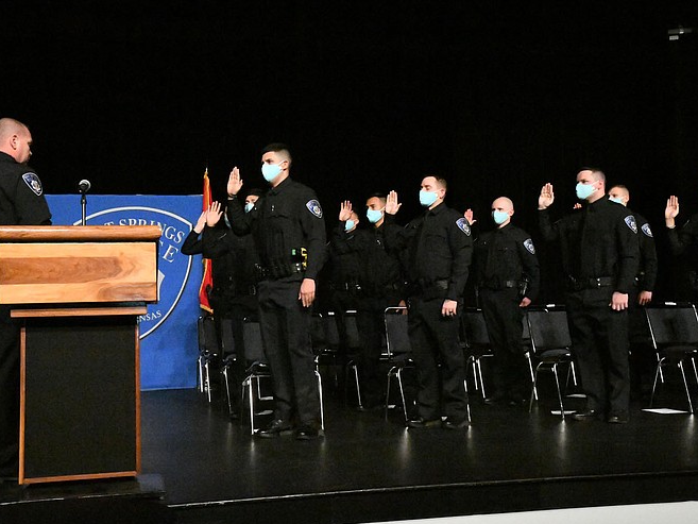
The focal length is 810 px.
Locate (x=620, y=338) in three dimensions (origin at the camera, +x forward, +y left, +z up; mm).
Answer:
(5874, -1971, -554)

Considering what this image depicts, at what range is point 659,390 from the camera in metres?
7.75

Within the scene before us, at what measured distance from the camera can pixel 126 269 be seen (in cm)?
295

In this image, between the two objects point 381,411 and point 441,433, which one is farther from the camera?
point 381,411

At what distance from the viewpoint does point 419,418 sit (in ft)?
19.1

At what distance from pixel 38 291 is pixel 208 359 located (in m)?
4.67

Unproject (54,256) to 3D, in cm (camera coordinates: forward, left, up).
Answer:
(288, 106, 2)

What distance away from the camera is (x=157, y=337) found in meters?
7.92

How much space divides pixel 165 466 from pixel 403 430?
1826 mm

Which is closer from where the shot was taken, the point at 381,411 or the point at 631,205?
the point at 381,411

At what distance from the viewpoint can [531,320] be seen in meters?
6.76

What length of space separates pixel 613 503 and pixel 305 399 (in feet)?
6.65

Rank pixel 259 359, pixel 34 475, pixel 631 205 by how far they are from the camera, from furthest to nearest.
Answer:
pixel 631 205, pixel 259 359, pixel 34 475

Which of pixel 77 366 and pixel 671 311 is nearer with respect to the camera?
pixel 77 366

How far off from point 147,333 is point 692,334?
4946 millimetres

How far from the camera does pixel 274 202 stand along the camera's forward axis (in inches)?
211

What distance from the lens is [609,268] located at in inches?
231

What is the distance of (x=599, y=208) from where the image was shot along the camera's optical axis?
5.98m

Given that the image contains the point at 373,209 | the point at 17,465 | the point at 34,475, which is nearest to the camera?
the point at 34,475

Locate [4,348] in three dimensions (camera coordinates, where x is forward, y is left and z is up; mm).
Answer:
(3755, 1614, -404)

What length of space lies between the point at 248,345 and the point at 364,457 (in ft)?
6.38

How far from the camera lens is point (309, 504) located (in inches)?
141

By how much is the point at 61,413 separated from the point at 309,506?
3.93 feet
